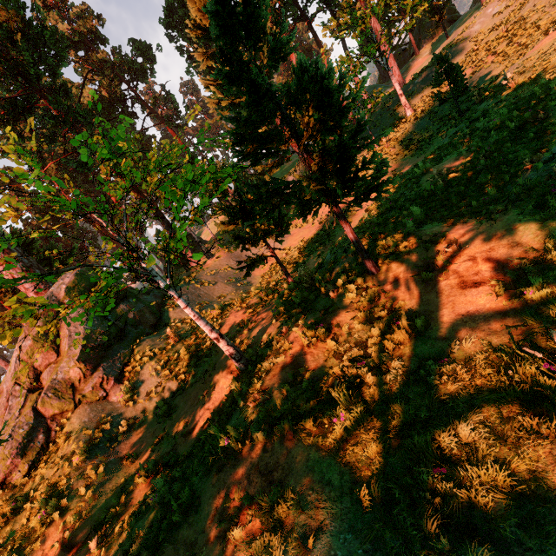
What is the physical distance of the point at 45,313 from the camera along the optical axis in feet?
39.2

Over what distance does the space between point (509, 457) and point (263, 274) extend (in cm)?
1601

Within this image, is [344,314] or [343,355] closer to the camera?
[343,355]

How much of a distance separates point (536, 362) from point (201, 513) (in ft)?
17.6

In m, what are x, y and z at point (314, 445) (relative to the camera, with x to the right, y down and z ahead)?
(0.55, 2.57, 4.27)

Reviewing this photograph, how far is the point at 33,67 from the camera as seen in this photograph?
18062 mm

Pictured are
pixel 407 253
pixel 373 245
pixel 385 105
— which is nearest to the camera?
pixel 407 253

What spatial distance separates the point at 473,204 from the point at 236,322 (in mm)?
8953

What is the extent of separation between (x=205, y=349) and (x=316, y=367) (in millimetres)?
5989

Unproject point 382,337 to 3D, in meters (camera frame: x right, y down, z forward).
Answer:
(2.05, 1.17, 5.45)

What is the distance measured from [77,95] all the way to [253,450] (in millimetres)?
47362

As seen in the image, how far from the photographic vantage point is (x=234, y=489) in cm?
443

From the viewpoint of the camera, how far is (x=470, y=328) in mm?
4457

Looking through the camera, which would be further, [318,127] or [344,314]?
[344,314]

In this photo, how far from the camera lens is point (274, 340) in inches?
303

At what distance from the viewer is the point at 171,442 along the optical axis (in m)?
7.80

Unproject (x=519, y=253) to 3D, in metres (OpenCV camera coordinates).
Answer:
(4.19, -0.43, 4.83)

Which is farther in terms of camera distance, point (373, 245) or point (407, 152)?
point (407, 152)

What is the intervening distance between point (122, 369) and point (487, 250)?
1241 centimetres

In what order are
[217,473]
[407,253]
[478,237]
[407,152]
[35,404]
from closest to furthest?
[217,473]
[478,237]
[407,253]
[35,404]
[407,152]

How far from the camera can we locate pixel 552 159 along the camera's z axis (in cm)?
561

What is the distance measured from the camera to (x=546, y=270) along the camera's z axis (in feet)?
14.0

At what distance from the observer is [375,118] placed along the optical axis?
25656 millimetres
